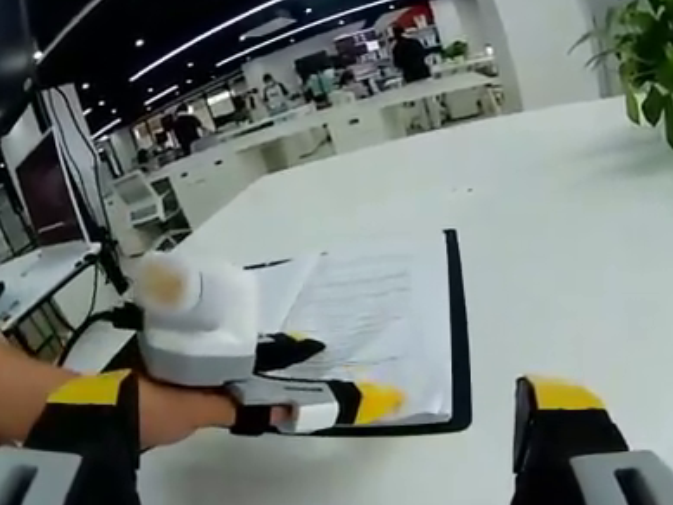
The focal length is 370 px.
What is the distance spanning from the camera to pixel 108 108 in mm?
4810

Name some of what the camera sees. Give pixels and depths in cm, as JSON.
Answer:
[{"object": "folder", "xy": [452, 320], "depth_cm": 33.9}]

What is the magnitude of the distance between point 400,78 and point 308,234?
173.84 inches

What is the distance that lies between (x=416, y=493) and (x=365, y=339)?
16.4 cm

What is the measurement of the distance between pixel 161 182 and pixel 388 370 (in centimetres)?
340.2

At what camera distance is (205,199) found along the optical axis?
285.4 centimetres

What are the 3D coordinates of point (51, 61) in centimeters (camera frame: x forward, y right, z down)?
(313.8, -366.7, -239.2)

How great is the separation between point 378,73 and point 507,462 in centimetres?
503.6

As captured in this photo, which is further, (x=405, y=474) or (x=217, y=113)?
(x=217, y=113)

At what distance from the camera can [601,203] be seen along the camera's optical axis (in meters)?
0.414

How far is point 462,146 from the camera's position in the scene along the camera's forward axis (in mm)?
858

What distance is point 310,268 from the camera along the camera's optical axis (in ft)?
1.684

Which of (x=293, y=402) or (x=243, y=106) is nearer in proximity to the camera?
(x=293, y=402)

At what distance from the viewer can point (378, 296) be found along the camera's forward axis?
15.82 inches

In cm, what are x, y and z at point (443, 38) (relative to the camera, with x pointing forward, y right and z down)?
(534.3, 190.2, -363.8)

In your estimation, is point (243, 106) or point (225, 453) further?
point (243, 106)

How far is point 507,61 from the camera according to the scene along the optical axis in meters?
2.297

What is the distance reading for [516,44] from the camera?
211.7 centimetres
